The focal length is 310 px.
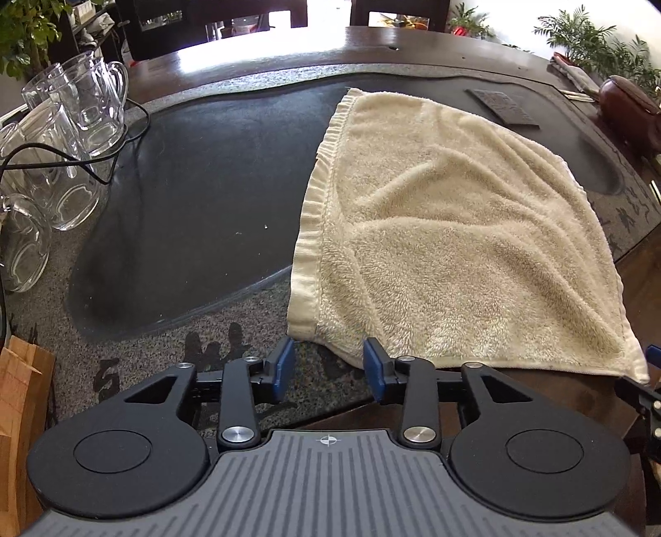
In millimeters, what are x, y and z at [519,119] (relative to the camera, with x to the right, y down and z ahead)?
(275, -219, 343)

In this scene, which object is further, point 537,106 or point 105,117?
point 537,106

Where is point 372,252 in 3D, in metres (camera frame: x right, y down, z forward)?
(0.028, -0.012, 0.198)

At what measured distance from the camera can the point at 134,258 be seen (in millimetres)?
197

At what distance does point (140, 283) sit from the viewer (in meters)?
0.187

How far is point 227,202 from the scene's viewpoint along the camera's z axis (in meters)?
0.228

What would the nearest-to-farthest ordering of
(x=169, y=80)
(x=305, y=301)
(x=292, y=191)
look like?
1. (x=305, y=301)
2. (x=292, y=191)
3. (x=169, y=80)

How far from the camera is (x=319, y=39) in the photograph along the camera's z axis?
16.57 inches

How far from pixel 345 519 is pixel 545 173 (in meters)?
0.361

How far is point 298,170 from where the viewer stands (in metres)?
0.249

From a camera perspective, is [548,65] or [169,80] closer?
[169,80]

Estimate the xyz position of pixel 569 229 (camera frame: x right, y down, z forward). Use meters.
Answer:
(0.230, -0.041, 0.227)

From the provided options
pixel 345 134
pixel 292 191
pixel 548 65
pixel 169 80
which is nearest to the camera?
pixel 292 191

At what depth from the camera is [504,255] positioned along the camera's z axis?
203 mm

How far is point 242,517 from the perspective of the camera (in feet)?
0.122

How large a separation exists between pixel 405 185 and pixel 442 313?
0.362 ft

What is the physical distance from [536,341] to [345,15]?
3.489 meters

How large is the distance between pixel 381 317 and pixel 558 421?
0.403 feet

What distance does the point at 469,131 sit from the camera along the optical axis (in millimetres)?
296

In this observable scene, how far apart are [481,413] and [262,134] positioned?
0.288 m

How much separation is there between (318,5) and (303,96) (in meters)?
3.401

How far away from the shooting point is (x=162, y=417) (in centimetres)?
6.1

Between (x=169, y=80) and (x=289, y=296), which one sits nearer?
(x=289, y=296)
